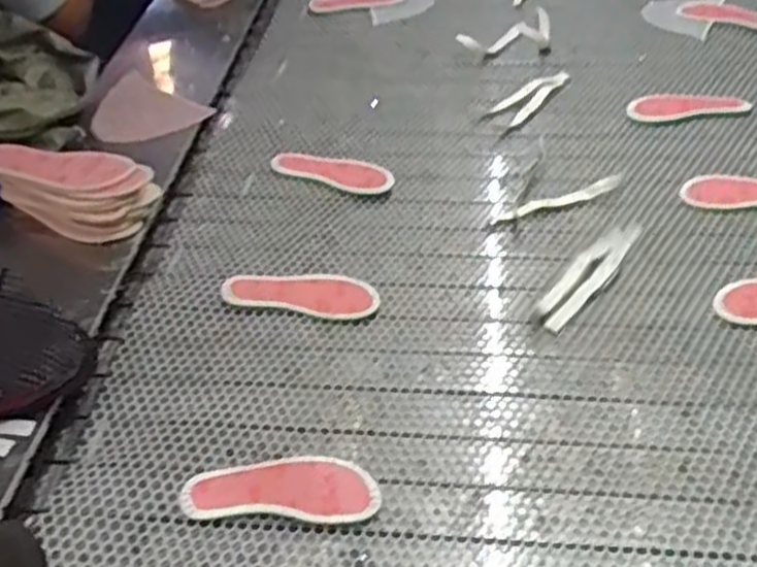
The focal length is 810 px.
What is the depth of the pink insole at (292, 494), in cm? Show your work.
Edges: (180, 490), (379, 489)
Real span ≈ 22.6 cm
Apparent span = √((379 - 180)² + (490 - 489)²) = 199 px
Distance from the camera = focal length × real span / apparent span = 810 × 22.6 / 199 = 92.0 cm
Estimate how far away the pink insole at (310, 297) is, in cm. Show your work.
Edges: (220, 289), (380, 301)
Real span ≈ 22.6 cm
Apparent span = √((380 - 220)² + (301 - 289)²) = 160 px
Distance from the camera = focal length × real span / apparent span = 810 × 22.6 / 160 = 114.4 cm
